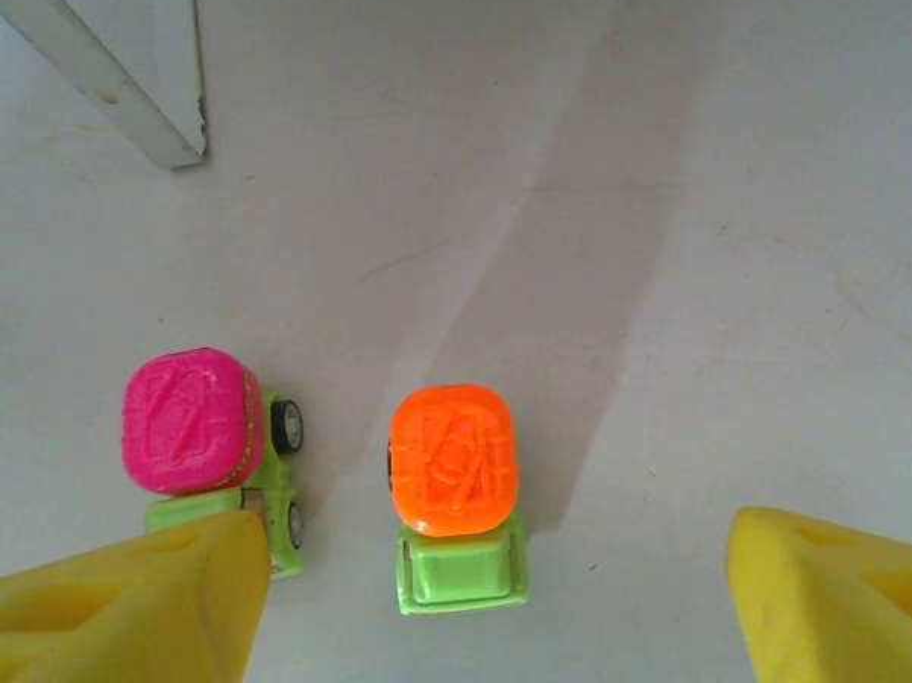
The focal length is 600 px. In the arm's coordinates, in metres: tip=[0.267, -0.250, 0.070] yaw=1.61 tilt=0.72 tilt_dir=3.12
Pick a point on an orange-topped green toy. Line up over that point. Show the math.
Orange-topped green toy: pixel (452, 471)
Where the gripper would land: (490, 530)
Offset right in the picture ≈ -0.008 m
Offset up in the picture ≈ 0.011 m
Picture right, in the arm's axes = (cos(yaw), sin(yaw)) = (cos(1.61), sin(1.61)) = (-0.039, 0.999)
Picture up, in the arm's axes = (-sin(yaw), cos(yaw)) = (-0.999, -0.039)
Move = offset right * picture right + offset up * picture up = -0.008 * (-0.039, 0.999) + 0.011 * (-0.999, -0.039) = (-0.011, -0.008) m
Target = tip + move = (0.267, -0.250) + (-0.011, -0.008) = (0.256, -0.258) m
Length of the move = sqrt((-0.011)^2 + (-0.008)^2) = 0.014 m
Lined up to begin with (within 0.02 m)? 0.014 < 0.02, so yes
